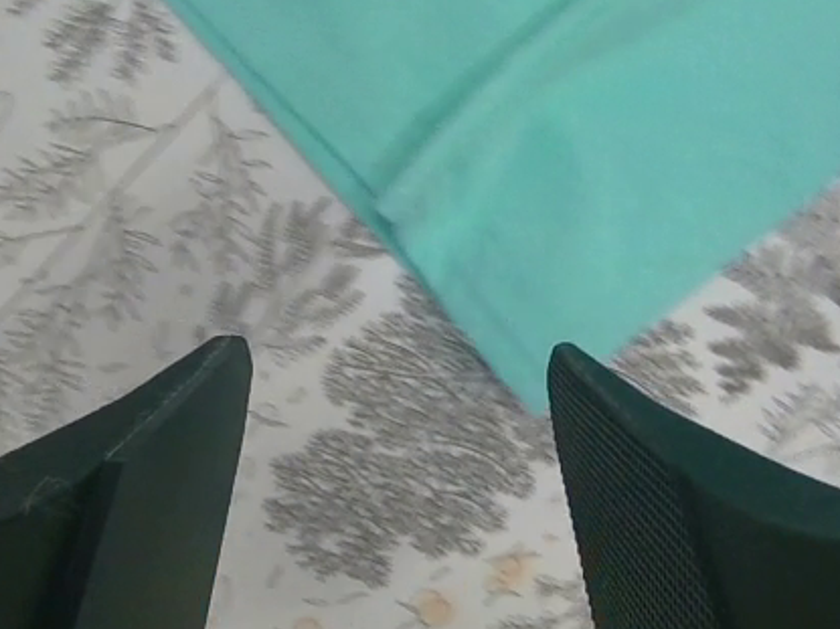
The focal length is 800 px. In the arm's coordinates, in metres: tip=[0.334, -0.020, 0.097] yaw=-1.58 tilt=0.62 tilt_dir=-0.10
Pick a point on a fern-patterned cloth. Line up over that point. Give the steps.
Fern-patterned cloth: at (31, 195)
Where the gripper would land: (375, 250)
Gap right in the image ≈ -0.096 m
Gap up in the image ≈ 0.017 m
Image right, in the arm's axes = (cos(yaw), sin(yaw)) = (cos(-1.58), sin(-1.58)) = (-0.009, -1.000)
Image up, in the arm's axes = (-sin(yaw), cos(yaw)) = (1.000, -0.009)
Move = gap right · image right + gap up · image up = -0.096 · (-0.009, -1.000) + 0.017 · (1.000, -0.009) = (0.018, 0.096) m
Target = tip + move = (0.334, -0.020) + (0.018, 0.096) = (0.352, 0.076) m
Length of the move = √(0.018² + 0.096²) = 0.098 m
Already lined up (within 0.02 m)? 0.098 ≥ 0.02, so no
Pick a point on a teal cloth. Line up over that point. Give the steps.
Teal cloth: at (579, 23)
Where the gripper would land: (375, 250)
Gap right in the image ≈ 0.055 m
Gap up in the image ≈ 0.065 m
Image right, in the arm's axes = (cos(yaw), sin(yaw)) = (cos(-1.58), sin(-1.58)) = (-0.009, -1.000)
Image up, in the arm's axes = (-sin(yaw), cos(yaw)) = (1.000, -0.009)
Move = gap right · image right + gap up · image up = 0.055 · (-0.009, -1.000) + 0.065 · (1.000, -0.009) = (0.065, -0.056) m
Target = tip + move = (0.334, -0.020) + (0.065, -0.056) = (0.399, -0.076) m
Length of the move = √(0.065² + (-0.056)²) = 0.086 m
Already lined up (within 0.02 m)? 0.086 ≥ 0.02, so no
